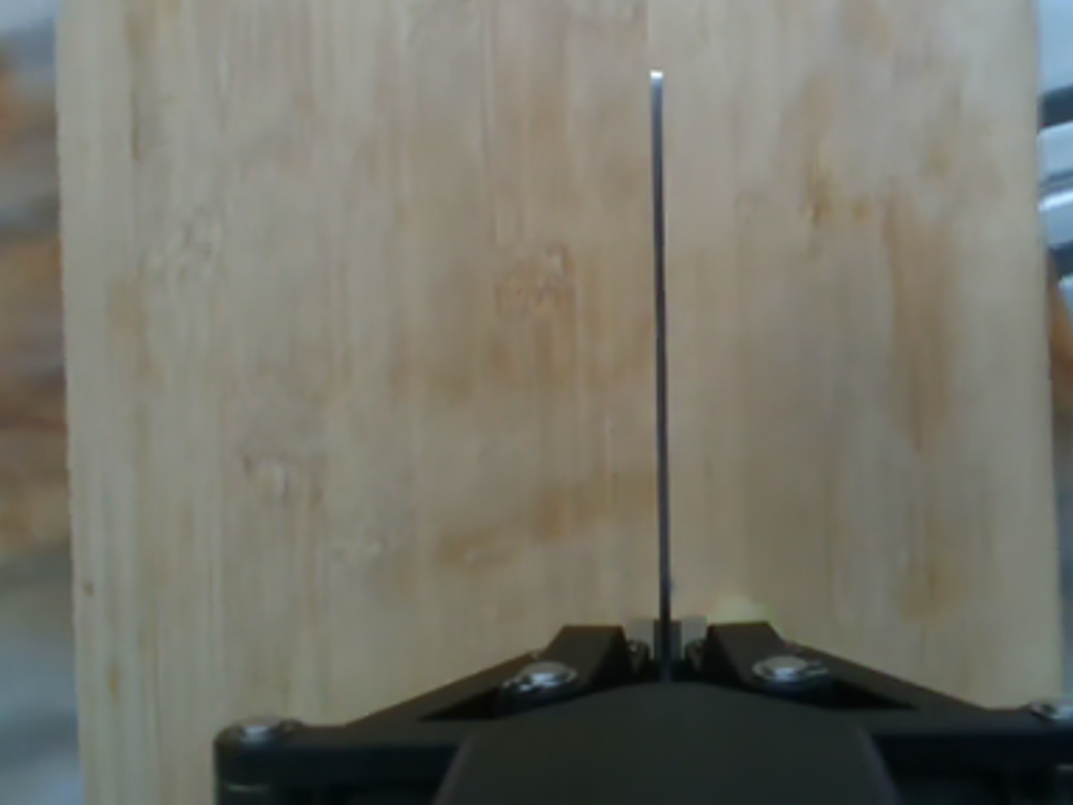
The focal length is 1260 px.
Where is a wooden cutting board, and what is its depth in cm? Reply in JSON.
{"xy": [356, 121], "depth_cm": 30.0}
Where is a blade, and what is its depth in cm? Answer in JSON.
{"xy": [660, 325], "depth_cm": 30.6}
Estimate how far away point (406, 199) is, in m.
0.301
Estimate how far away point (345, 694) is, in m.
0.300
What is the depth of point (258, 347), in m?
0.298
